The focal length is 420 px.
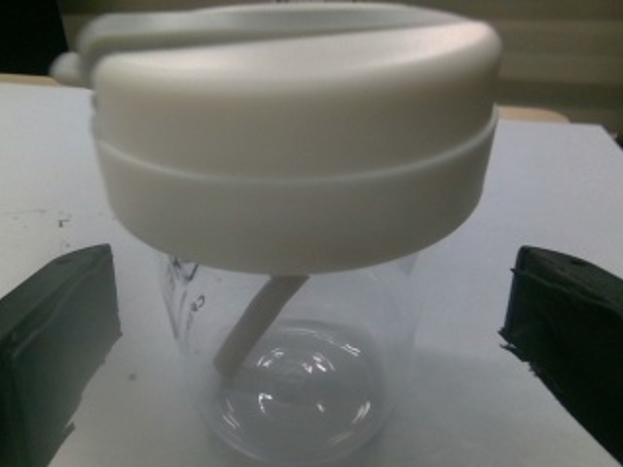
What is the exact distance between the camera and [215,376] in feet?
0.497

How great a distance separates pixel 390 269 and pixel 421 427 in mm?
80

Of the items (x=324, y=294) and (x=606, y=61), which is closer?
(x=324, y=294)

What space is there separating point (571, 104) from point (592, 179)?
131.4 centimetres

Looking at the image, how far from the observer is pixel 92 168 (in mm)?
286

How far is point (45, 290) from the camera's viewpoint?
0.064 metres

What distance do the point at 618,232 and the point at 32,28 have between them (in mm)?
1334

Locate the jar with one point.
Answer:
[298, 244]

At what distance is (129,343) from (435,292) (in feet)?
0.431

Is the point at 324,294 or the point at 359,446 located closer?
the point at 359,446

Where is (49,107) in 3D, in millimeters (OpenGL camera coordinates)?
(-255, 123, -388)

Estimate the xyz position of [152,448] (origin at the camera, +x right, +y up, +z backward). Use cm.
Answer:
(-5.0, -6.8, -12.9)

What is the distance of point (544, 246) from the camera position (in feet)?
0.738

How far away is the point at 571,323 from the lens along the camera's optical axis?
0.074 metres

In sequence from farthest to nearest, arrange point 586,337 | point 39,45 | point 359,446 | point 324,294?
point 39,45
point 324,294
point 359,446
point 586,337

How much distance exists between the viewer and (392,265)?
0.208 m

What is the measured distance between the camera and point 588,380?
7.2cm

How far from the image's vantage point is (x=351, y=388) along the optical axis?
151 mm
